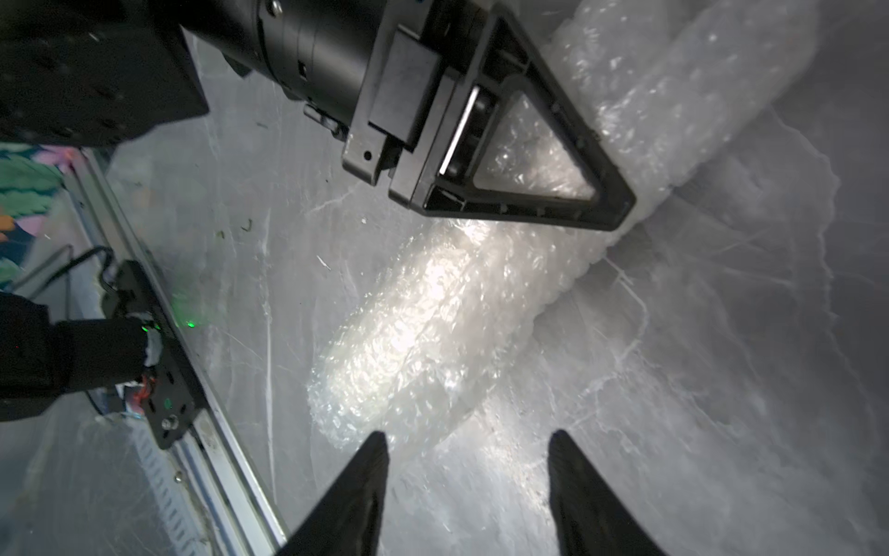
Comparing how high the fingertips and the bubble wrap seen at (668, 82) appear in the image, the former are lower.
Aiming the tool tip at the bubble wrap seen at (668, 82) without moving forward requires 7.1cm right and 9.4cm up.
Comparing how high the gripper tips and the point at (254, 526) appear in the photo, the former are higher.
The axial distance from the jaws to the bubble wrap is 6.0cm.
